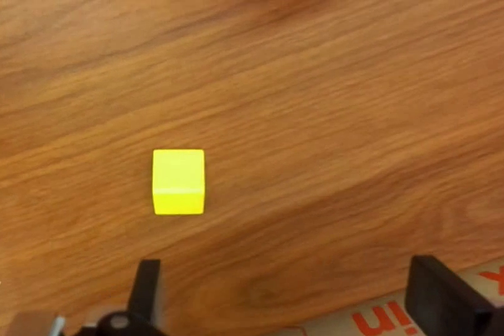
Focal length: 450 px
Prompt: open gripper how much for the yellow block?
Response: Looks like 2.8 centimetres.

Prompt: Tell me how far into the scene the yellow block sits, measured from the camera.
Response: Around 25.4 centimetres.

